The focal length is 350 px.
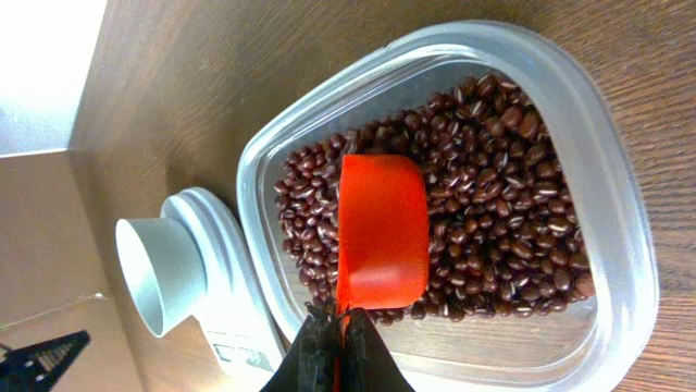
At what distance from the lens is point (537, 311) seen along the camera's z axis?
0.411 feet

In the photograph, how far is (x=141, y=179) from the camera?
0.551m

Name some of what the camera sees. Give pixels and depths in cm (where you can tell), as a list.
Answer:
- red scoop [380,235]: 12.2 cm
- clear tub [624,207]
- beans [491,186]: 12.9 cm

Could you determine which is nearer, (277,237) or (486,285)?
(486,285)

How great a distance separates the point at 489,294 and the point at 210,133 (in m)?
0.307

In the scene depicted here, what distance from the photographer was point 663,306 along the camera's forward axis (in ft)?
0.431

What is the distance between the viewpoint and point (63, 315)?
0.913 metres

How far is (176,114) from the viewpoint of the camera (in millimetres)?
404

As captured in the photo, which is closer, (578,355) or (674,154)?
(578,355)

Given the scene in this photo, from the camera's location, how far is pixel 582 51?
13.2 cm

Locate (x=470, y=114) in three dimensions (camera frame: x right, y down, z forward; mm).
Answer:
(46, -29, 128)

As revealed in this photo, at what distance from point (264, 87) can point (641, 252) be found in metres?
0.255

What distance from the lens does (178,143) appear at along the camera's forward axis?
416 millimetres

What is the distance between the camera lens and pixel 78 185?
96.2cm

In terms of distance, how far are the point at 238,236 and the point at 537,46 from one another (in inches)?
11.87

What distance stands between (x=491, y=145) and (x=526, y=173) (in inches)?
0.62

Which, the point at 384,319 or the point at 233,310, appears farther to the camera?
the point at 233,310

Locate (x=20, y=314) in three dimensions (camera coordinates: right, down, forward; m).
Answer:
(-0.799, 0.292, 0.861)
